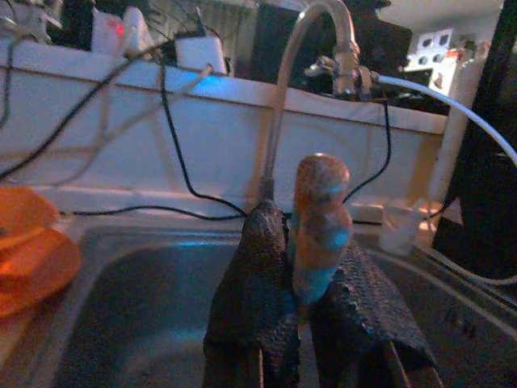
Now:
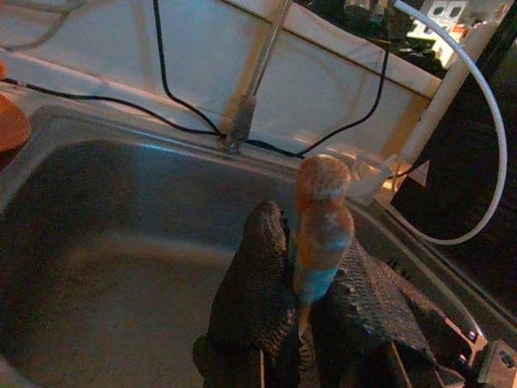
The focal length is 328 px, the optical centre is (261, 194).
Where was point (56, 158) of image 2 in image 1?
[104, 277]
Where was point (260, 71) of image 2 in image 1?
[272, 152]
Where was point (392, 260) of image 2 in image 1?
[450, 312]
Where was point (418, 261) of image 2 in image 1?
[478, 307]
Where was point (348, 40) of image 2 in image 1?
[346, 105]
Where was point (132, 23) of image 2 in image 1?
[153, 139]
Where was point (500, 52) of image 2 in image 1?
[495, 83]
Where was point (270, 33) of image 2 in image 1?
[274, 117]
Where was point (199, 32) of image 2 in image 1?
[211, 132]
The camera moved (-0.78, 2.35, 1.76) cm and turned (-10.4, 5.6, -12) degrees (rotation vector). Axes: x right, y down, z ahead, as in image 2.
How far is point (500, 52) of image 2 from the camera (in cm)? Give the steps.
Same point in image 1: (495, 83)
Lens distortion: small
Corrected for the turn = (495, 83) rotated by (10.4, -5.6, 12) degrees = (486, 72)
Disparity in y = 72 - 52 = 20 px
Pixels from centre = 72 - 194 = -122 px
Depth = (focal length * move down - pixels from centre * move ahead) / disparity = (328 * 2.35 - (-122) * 1.76) / 20 = (770.8 - (-214.72)) / 20 = 985.52 / 20 = 49.3 cm
